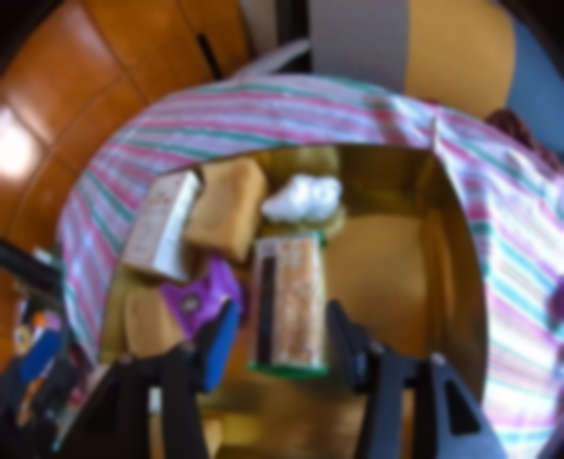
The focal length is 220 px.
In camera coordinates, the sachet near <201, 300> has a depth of 5.4 in.
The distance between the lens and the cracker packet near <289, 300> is 5.5 in.
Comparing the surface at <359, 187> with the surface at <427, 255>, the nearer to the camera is the surface at <427, 255>.
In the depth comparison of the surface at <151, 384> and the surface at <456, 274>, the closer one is the surface at <151, 384>.
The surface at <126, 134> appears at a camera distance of 17.4 in.
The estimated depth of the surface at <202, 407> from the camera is 5.4 in.
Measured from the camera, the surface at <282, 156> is 6.7 in away.
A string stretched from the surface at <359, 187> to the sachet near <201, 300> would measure 6.4 in.
